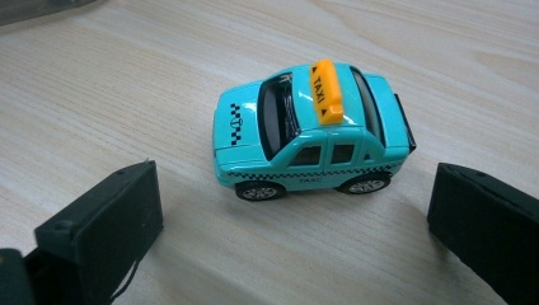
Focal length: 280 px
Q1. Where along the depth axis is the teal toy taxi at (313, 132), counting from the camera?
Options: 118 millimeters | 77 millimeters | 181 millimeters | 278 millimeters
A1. 77 millimeters

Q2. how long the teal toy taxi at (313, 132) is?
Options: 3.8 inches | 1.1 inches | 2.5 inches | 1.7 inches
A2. 2.5 inches

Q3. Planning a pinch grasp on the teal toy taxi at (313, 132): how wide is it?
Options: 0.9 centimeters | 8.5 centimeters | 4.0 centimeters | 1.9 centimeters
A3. 4.0 centimeters

